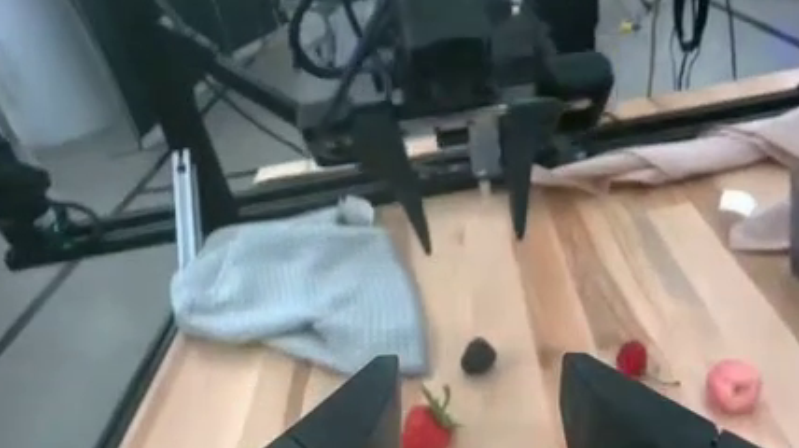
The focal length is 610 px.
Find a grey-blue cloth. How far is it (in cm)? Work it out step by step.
Pixel: (295, 284)
Endpoints: (172, 280), (413, 287)
Apparent size = √((413 − 172)² + (287 − 280)²) = 241 px
True size ≈ 23.0 cm
Distance from the camera = focal length × true size ÷ apparent size = 610 × 23.0 ÷ 241 = 58.2 cm
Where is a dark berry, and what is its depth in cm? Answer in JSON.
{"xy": [478, 361], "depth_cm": 43.7}
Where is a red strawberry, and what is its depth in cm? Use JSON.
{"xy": [428, 430], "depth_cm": 38.1}
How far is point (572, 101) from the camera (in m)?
0.354
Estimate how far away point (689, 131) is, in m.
0.669
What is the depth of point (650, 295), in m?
0.477
